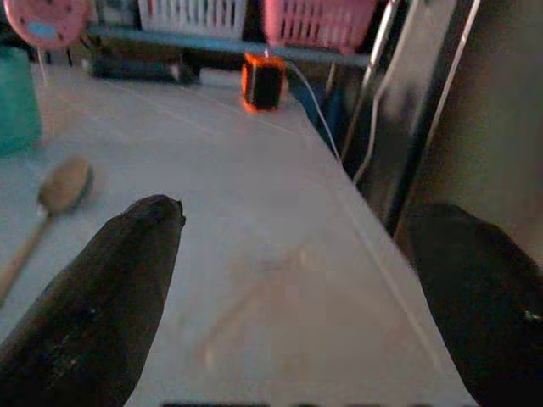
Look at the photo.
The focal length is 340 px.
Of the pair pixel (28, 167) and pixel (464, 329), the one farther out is pixel (28, 167).
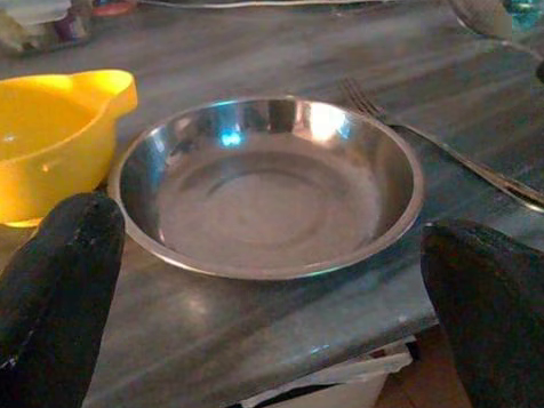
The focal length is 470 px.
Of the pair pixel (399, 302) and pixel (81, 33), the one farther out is pixel (81, 33).
